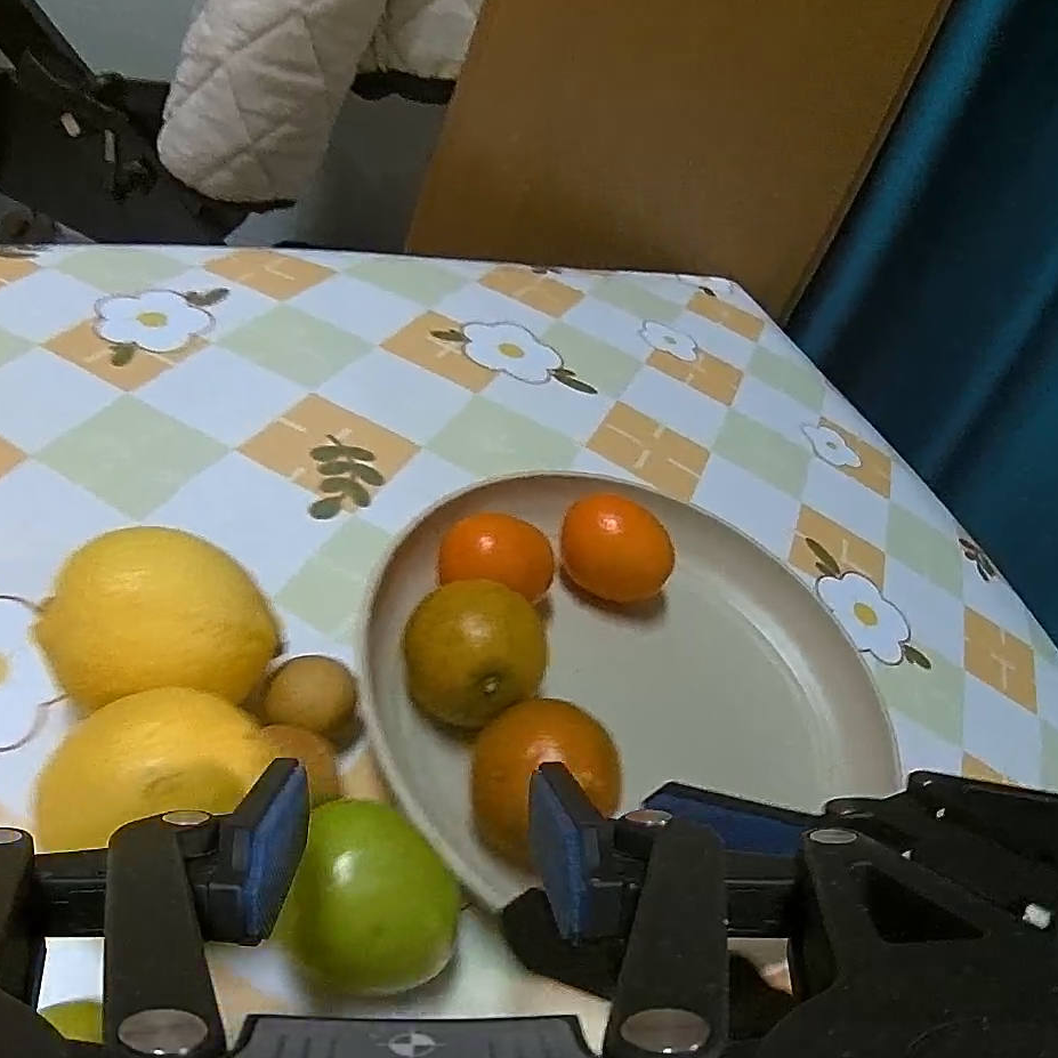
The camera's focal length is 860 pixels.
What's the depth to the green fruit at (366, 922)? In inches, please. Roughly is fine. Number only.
7

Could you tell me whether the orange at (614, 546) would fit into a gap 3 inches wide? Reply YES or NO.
YES

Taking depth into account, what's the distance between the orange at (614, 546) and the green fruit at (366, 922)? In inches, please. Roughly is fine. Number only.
7

